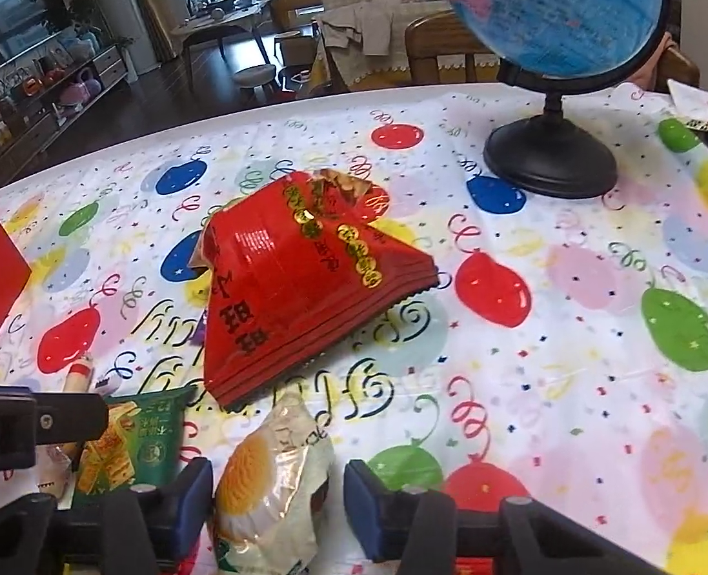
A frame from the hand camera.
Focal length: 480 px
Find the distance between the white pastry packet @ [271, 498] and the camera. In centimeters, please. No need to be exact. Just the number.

12

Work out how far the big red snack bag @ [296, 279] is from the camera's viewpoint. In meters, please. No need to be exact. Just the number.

0.18

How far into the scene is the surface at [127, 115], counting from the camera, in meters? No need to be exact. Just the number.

3.01

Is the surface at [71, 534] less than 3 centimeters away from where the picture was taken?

Nope.

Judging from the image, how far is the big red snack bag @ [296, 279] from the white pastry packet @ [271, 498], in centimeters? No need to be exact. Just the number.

9

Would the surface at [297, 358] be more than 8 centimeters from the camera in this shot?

Yep.

